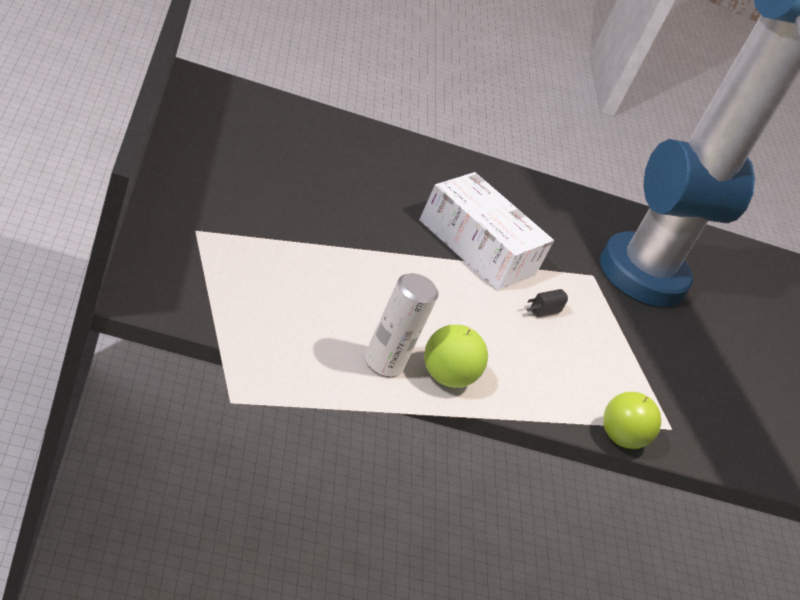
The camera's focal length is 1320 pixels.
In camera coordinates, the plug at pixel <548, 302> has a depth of 1.84 m.
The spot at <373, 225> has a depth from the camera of 1.89 m.
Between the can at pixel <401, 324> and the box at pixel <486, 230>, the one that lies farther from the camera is the box.
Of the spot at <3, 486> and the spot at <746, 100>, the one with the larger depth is the spot at <3, 486>.
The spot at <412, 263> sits 1.85 m from the camera.
